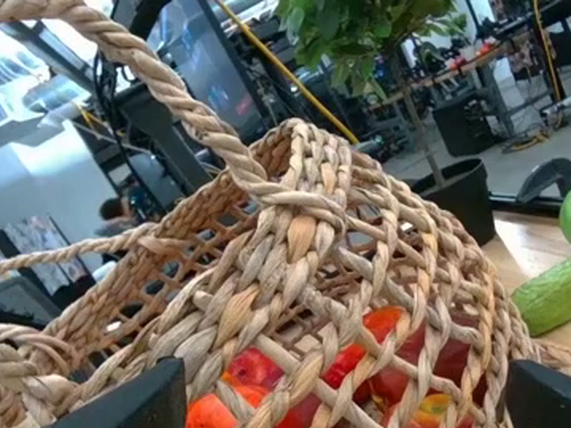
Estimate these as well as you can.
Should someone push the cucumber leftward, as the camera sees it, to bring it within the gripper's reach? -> yes
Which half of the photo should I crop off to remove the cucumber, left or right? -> right
